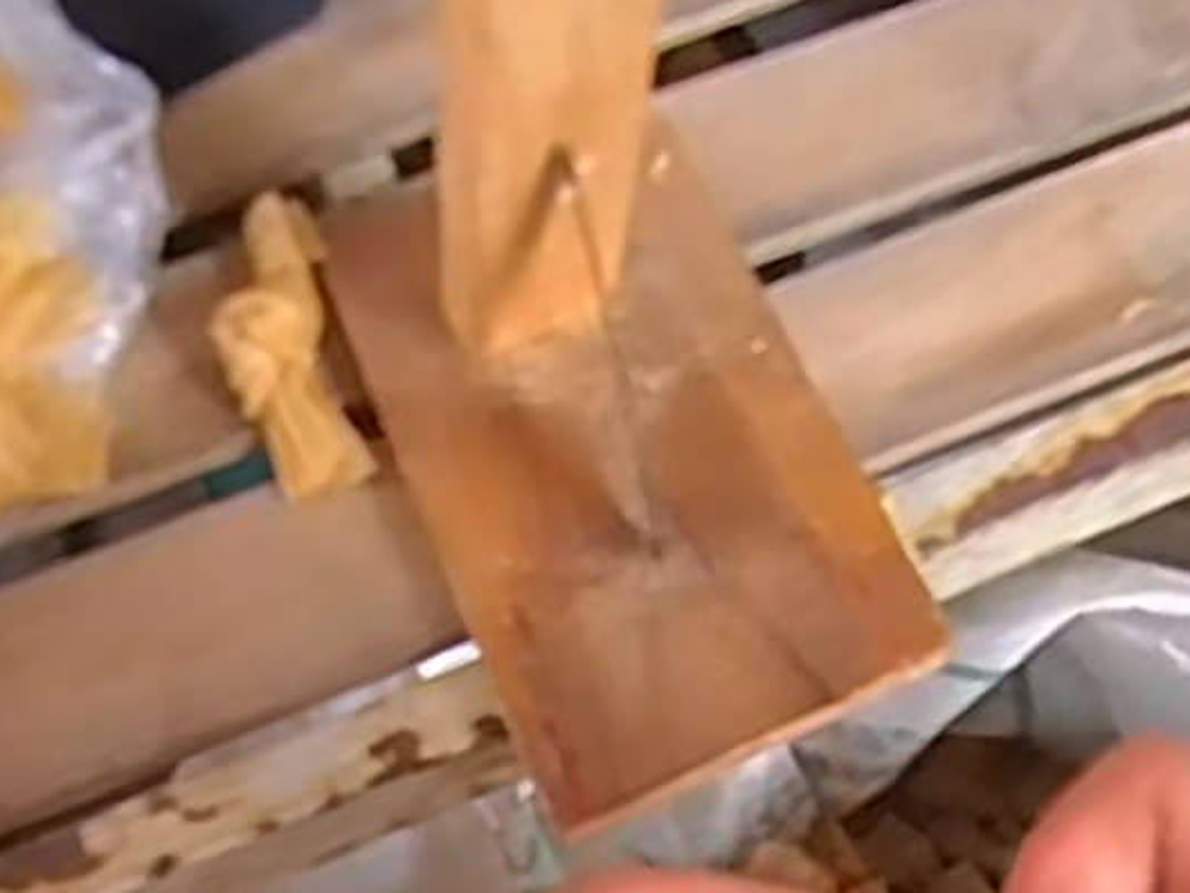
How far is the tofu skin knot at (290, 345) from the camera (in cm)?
43.7
